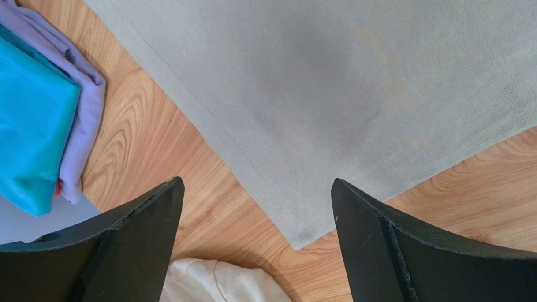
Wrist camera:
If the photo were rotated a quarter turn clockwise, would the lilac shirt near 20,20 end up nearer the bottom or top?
Top.
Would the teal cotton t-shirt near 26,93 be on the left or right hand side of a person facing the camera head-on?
Right.
